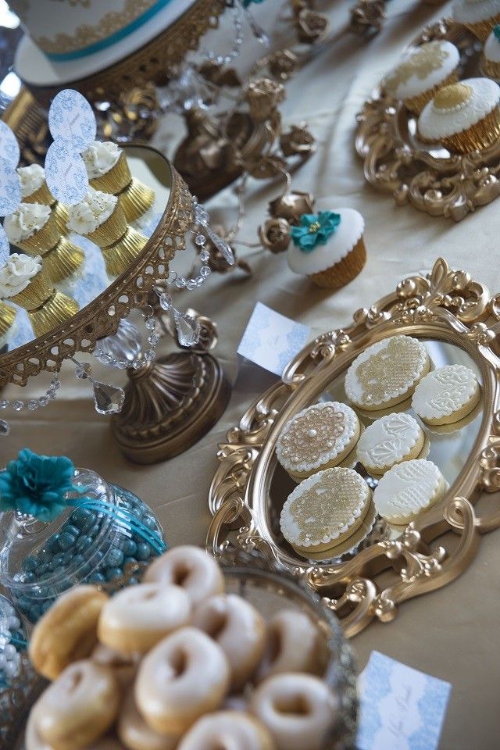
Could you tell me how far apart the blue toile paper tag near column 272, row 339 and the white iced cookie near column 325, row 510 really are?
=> 23.5 cm
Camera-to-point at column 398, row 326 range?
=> 96.4 cm
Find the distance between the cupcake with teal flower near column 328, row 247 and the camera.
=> 106.5 cm
